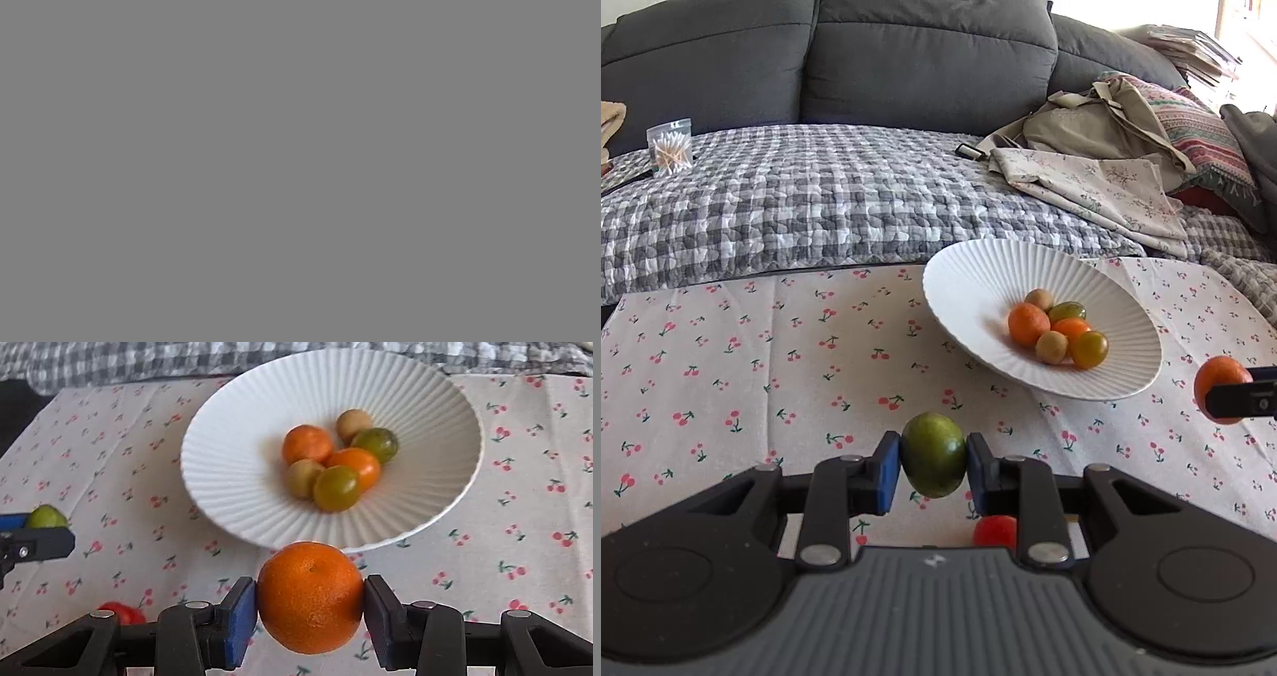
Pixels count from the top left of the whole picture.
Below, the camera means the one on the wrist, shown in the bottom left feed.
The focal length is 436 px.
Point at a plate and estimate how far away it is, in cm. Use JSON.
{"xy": [241, 422], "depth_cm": 34.9}
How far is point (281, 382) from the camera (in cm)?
37.4
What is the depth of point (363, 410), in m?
0.357
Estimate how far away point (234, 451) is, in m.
0.328
